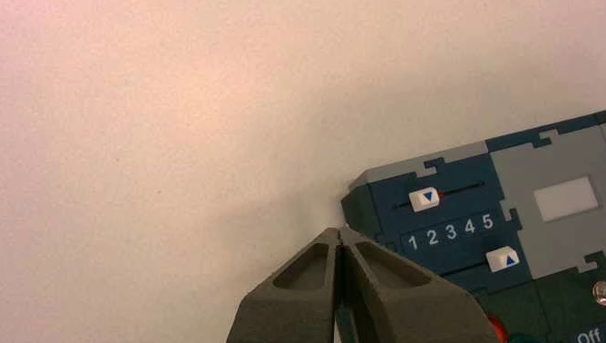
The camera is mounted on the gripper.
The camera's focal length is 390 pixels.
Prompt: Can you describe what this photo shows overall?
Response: A dark gripper reaches in from the bottom of the view, next to a dark blue, grey and green device on a pale surface. The device has sliders with white knobs, printed numbers and a blank light-coloured panel. The left side of the view is mostly empty.

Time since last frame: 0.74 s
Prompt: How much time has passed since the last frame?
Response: 0.74 s have passed since the last frame.

Prompt: Tell me if the top slider at (426, 198) is beyond 190 mm from the camera.
Response: yes

Prompt: depth of point (195, 327)
(in mm)
Response: 342 mm

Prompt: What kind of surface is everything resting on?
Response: Everything is on a plain, pale surface with a slight pinkish tint in places.

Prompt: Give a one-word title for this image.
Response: Controls

